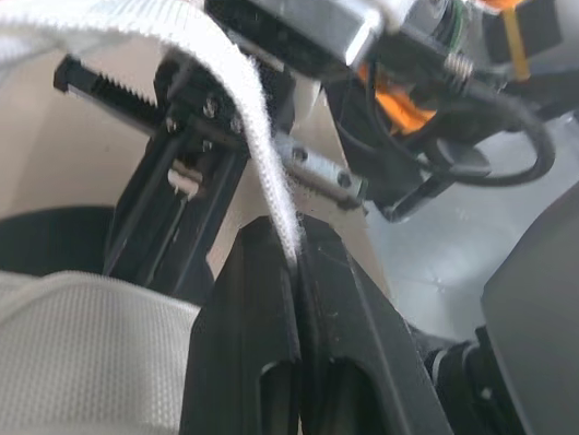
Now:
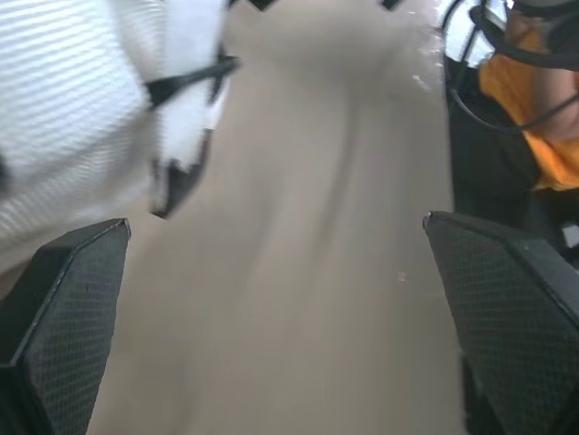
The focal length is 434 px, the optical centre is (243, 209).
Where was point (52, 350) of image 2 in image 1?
on the gripper
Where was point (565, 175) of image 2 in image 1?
[408, 120]
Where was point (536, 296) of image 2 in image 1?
on the gripper
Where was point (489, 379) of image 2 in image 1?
on the gripper
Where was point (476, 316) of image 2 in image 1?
on the gripper
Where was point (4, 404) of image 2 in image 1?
on the gripper
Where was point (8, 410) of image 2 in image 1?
on the gripper
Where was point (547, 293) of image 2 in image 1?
on the gripper
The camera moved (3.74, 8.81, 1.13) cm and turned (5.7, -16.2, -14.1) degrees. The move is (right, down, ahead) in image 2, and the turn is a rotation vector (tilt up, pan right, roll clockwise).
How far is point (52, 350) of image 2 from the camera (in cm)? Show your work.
In image 1: it moves with the camera, so can't triangulate
Estimated depth ~ 6.3 cm
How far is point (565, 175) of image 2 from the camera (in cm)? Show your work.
In image 1: (408, 120)
Lens distortion: small
Corrected for the turn = (408, 120) rotated by (-5.7, 16.2, 14.1) degrees = (581, 219)
Shift in y = 219 - 175 = 44 px
Pixels from centre = 219 - 209 = 10 px
Depth = (focal length * move down - pixels from centre * move ahead) / shift = (434 * 8.81 - 10 * 1.13) / 44 = (3823.54 - 11.3) / 44 = 3812.24 / 44 = 86.6 cm
